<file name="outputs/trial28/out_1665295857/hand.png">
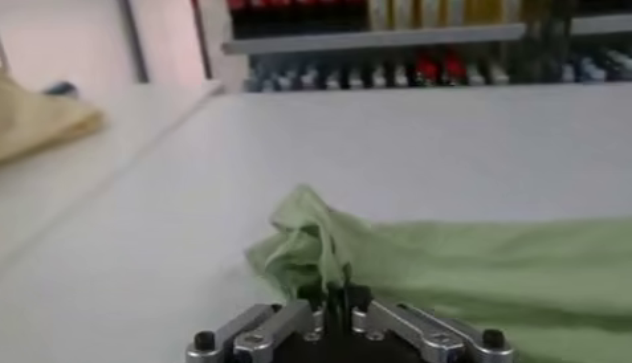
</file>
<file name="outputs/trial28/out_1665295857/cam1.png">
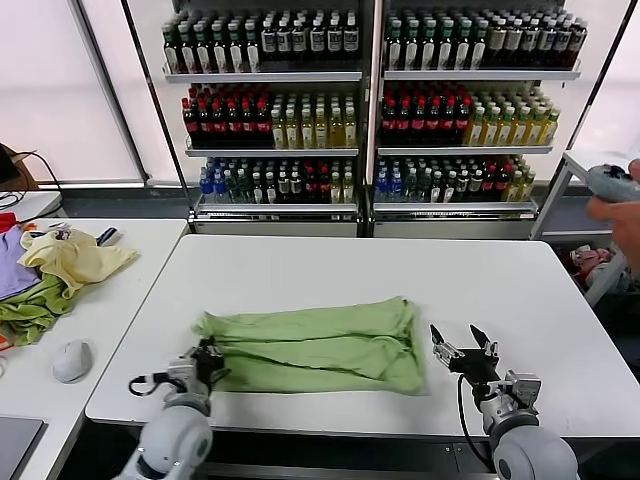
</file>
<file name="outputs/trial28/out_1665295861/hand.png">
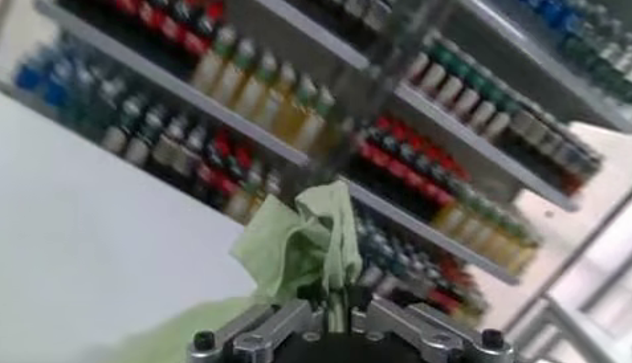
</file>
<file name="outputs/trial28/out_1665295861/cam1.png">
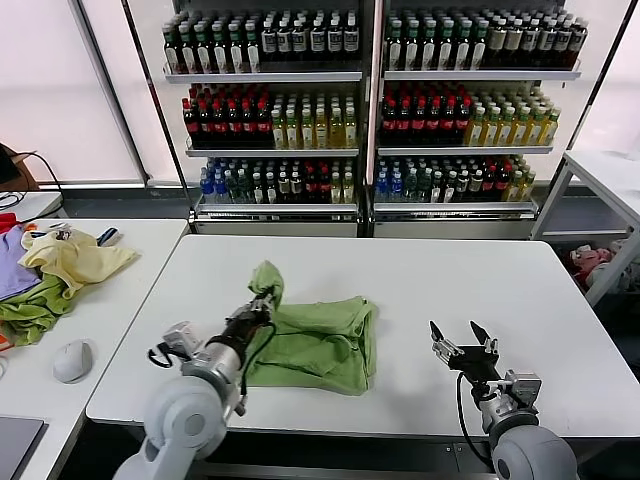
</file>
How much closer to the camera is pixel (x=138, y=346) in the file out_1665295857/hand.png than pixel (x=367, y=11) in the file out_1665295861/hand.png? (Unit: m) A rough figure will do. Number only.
1.13
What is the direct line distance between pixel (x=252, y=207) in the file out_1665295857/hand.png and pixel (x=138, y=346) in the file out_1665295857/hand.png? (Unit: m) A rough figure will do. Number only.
0.14
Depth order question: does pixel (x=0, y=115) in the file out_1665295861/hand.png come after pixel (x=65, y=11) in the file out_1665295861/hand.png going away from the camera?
no
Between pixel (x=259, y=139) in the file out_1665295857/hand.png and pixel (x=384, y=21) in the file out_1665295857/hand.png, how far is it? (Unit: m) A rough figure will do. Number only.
0.97
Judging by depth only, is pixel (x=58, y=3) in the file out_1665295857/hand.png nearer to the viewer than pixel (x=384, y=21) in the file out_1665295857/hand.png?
no
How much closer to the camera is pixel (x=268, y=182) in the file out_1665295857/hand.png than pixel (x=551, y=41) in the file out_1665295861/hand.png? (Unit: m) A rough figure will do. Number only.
1.13
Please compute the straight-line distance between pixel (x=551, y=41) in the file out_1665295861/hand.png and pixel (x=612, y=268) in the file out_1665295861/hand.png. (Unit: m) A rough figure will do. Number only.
1.67
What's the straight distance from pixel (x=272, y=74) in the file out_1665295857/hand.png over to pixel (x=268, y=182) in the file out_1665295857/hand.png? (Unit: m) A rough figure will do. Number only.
1.26
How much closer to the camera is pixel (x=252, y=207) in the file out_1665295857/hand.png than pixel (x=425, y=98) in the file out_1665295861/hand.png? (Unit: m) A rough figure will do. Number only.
1.11
